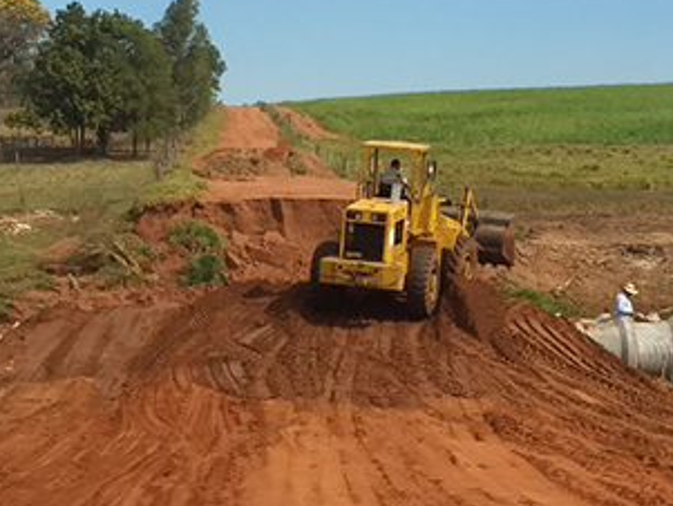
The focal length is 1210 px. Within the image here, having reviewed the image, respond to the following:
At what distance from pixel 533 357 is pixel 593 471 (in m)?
3.70

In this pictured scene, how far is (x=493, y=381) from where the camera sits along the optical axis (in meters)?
14.7

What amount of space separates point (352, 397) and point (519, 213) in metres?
24.5

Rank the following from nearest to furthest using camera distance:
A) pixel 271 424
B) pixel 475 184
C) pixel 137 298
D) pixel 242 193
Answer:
1. pixel 271 424
2. pixel 137 298
3. pixel 242 193
4. pixel 475 184

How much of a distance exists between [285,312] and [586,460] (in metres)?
5.81

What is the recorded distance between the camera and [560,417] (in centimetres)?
1384

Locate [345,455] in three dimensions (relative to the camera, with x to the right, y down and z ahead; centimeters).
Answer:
(9, 205, 1220)

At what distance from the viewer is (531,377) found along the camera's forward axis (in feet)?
49.1

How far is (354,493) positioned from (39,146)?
170ft

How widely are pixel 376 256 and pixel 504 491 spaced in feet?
17.6

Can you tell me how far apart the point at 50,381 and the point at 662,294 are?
40.6 feet

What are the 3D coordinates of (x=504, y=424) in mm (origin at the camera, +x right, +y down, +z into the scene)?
(1867, 1906, 13314)

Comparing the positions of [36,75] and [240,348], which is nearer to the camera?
[240,348]

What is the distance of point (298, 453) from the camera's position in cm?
1229

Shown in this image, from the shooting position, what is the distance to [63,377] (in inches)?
609

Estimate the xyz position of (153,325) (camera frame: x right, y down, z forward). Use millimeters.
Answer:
(-2573, 1027, 17198)

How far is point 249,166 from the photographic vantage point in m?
34.3

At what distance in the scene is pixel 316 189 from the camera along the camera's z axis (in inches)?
1174

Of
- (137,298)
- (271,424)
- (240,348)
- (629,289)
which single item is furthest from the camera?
(137,298)

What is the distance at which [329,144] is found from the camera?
229ft

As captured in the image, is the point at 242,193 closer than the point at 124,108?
Yes

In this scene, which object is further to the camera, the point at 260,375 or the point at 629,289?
the point at 629,289

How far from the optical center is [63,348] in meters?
16.4
